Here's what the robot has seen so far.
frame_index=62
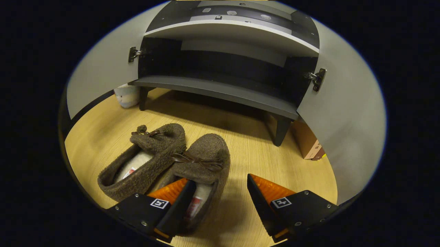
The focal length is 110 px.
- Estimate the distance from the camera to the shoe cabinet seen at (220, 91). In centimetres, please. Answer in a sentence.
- From the viewpoint of this photo, the shoe cabinet seen at (220, 91) is 22.3 cm away.
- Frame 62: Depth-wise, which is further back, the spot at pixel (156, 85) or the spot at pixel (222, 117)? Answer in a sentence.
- In terms of distance to the camera, between the spot at pixel (156, 85) and the spot at pixel (222, 117) the larger belongs to the spot at pixel (222, 117).
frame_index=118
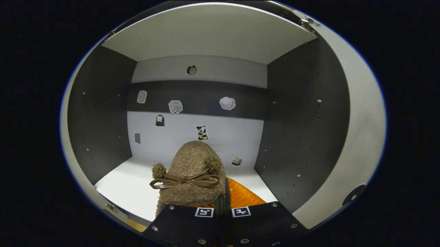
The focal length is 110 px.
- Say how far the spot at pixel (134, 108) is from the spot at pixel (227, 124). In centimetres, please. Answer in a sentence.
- The straight-line distance between the spot at pixel (134, 108) and the spot at pixel (227, 124) is 33.2 cm.
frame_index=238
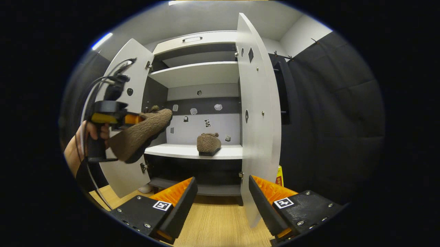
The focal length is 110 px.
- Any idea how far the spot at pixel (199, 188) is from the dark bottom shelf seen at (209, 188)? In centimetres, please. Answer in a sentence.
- The dark bottom shelf seen at (209, 188) lies at a distance from the spot at pixel (199, 188) of about 4.8 cm.
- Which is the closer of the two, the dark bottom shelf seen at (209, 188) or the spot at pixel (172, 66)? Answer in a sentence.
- In the depth comparison of the dark bottom shelf seen at (209, 188) and the spot at pixel (172, 66), the closer one is the dark bottom shelf seen at (209, 188).
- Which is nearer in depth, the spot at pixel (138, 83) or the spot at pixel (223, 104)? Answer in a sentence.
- Measured from the camera, the closer of the spot at pixel (138, 83) and the spot at pixel (223, 104) is the spot at pixel (138, 83).
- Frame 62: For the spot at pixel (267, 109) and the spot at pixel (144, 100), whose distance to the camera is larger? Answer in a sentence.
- Of the spot at pixel (267, 109) and the spot at pixel (144, 100), the one with the larger depth is the spot at pixel (144, 100).
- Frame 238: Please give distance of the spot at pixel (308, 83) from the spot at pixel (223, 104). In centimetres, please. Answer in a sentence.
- Going straight from the spot at pixel (308, 83) to the spot at pixel (223, 104) covers 77.0 cm.
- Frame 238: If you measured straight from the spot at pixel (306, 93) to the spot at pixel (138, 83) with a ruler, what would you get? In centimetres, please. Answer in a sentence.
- Measured point to point, the spot at pixel (306, 93) and the spot at pixel (138, 83) are 114.0 cm apart.
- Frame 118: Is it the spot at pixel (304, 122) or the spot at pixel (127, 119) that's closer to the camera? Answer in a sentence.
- Looking at the spot at pixel (304, 122) and the spot at pixel (127, 119), what sits nearer the lens is the spot at pixel (304, 122).
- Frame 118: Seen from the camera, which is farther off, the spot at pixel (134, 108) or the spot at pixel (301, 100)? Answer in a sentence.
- Out of the spot at pixel (134, 108) and the spot at pixel (301, 100), the one further from the camera is the spot at pixel (134, 108).
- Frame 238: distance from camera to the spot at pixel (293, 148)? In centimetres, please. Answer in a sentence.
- From where the picture was taken, the spot at pixel (293, 148) is about 75.0 cm away.
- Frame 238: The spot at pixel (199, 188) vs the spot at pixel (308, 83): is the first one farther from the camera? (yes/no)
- No
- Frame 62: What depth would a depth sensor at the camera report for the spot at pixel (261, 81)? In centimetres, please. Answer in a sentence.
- The spot at pixel (261, 81) lies at roughly 42.4 cm from the camera.
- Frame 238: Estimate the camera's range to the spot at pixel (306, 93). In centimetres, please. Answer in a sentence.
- Relative to the camera, the spot at pixel (306, 93) sits at a depth of 66.9 cm.
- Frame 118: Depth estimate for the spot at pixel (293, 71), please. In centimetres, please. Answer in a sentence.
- The spot at pixel (293, 71) is at a depth of 17.8 cm.
